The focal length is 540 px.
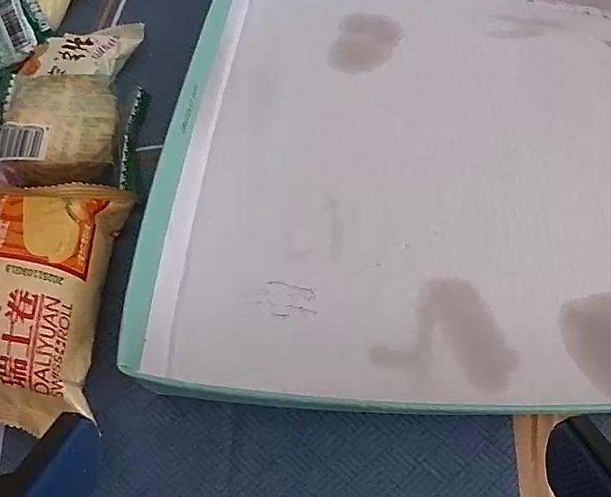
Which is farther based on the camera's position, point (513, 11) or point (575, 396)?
point (513, 11)

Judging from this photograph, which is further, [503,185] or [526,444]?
[503,185]

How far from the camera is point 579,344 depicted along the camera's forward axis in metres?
0.175

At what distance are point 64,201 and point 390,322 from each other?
12.9cm

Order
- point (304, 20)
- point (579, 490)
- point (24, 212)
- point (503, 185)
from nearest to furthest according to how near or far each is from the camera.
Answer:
point (579, 490) → point (24, 212) → point (503, 185) → point (304, 20)

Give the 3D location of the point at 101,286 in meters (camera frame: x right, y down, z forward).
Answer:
(-0.077, 0.014, 0.194)

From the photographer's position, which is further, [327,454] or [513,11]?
[513,11]

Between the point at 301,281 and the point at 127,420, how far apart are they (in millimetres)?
82

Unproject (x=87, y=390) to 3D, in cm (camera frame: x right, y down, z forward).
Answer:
(-8.3, 5.4, 18.7)

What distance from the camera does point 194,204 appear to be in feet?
0.709

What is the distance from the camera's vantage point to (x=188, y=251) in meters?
0.208

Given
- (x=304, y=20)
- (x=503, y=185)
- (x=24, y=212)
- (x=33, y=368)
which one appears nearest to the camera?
(x=33, y=368)

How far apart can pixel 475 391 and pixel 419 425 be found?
0.89 inches

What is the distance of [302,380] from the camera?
18.1cm

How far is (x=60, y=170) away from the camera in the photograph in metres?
0.206

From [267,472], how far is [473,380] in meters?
0.076

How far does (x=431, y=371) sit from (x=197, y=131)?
137 millimetres

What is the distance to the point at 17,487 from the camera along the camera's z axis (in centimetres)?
7.3

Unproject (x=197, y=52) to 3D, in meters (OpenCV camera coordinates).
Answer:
(-0.047, -0.085, 0.221)

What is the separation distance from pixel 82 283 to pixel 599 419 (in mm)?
190

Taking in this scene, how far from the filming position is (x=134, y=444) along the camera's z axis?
0.576 feet

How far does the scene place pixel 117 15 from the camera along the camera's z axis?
292 mm

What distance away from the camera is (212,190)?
220mm
